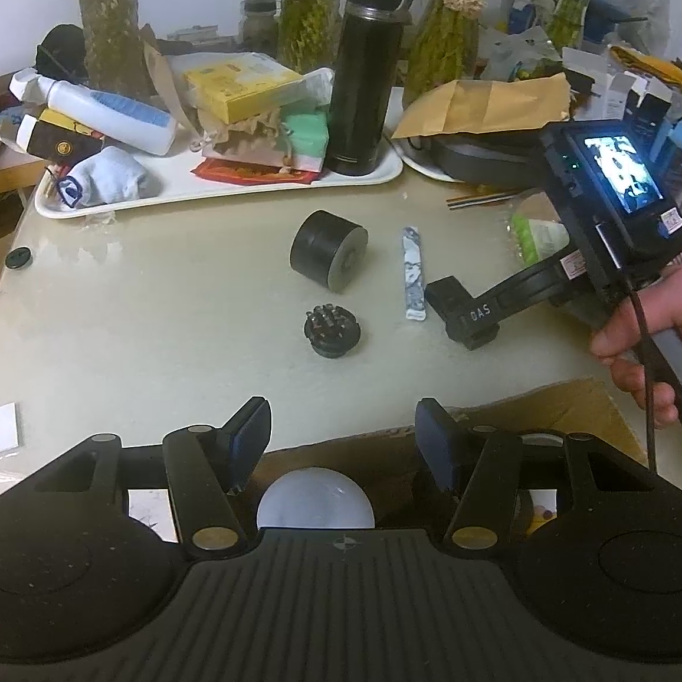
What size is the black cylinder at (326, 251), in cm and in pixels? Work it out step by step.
Physical size ≈ 5.5 cm
Endpoints: (312, 280), (343, 218)
Size in the image = √((343 − 312)² + (280 − 218)²) = 69 px
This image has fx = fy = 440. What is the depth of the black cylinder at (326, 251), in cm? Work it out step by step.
Depth = focal length × physical size ÷ size in the image = 440 × 5.5 ÷ 69 = 35.1 cm
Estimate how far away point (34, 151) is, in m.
0.388
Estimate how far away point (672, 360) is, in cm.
18.9
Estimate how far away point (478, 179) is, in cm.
46.6
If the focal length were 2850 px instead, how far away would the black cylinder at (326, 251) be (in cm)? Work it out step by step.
Depth = focal length × physical size ÷ size in the image = 2850 × 5.5 ÷ 69 = 227.2 cm
